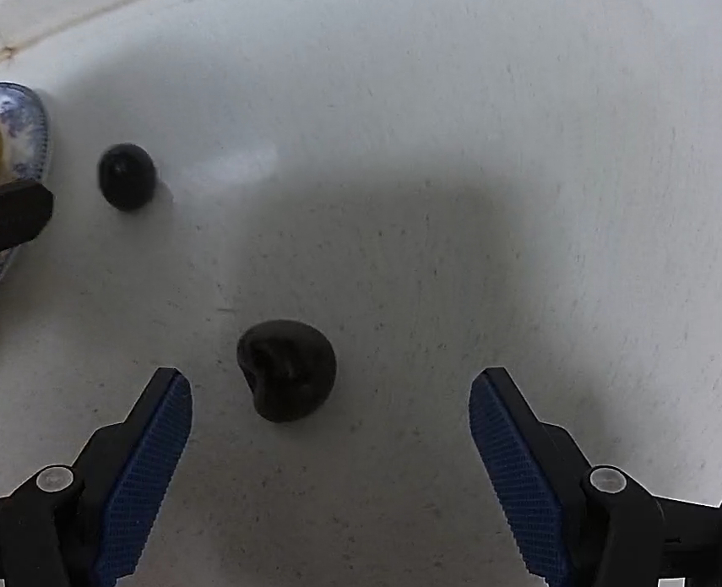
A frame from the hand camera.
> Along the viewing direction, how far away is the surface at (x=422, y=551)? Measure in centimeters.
approx. 13.3 centimeters
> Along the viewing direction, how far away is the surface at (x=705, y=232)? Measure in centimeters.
approx. 17.0 centimeters
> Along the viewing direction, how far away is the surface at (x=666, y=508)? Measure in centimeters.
approx. 7.6 centimeters
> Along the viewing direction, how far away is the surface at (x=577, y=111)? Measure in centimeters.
approx. 20.4 centimeters
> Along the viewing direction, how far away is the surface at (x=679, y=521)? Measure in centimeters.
approx. 7.3 centimeters
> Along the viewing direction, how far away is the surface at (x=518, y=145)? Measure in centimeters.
approx. 19.7 centimeters
